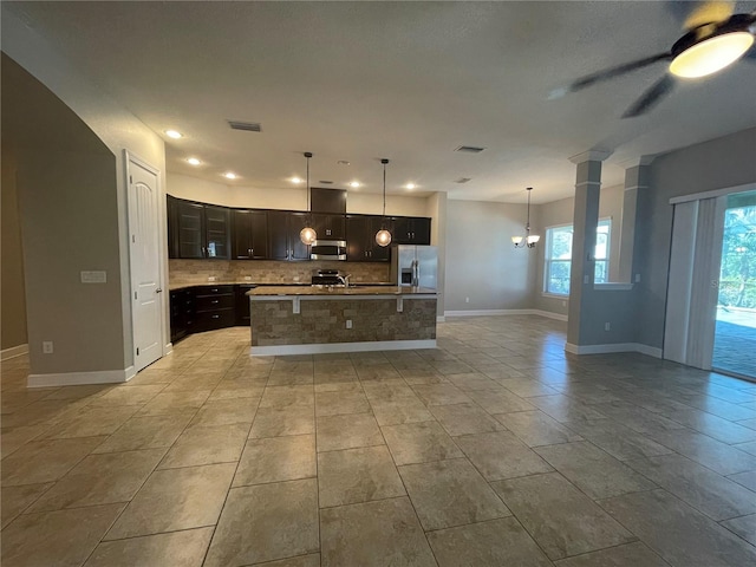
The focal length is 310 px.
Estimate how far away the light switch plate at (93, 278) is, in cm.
320.5
